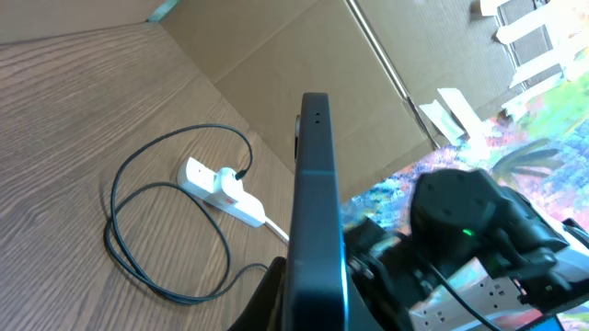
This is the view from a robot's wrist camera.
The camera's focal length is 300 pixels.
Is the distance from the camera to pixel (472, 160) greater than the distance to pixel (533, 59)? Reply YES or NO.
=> YES
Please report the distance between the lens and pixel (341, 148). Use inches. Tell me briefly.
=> Approximately 39.0 in.
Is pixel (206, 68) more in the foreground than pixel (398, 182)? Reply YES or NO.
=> YES
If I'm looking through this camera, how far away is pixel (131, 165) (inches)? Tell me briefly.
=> Roughly 17.1 in from the viewpoint.
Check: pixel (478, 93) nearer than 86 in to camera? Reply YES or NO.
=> YES
